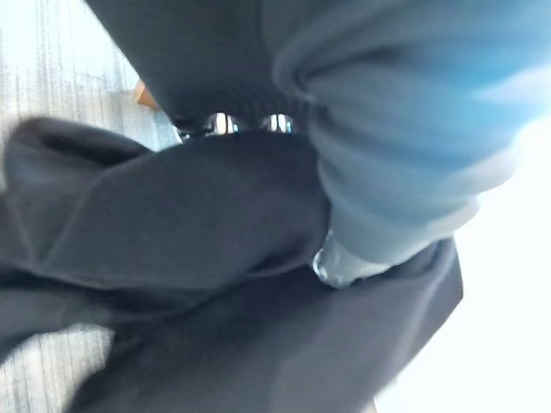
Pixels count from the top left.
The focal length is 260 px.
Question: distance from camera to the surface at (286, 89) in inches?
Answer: 2.9 inches

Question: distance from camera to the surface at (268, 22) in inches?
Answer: 2.3 inches

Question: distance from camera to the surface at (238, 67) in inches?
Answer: 2.8 inches

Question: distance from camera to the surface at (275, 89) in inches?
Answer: 3.1 inches

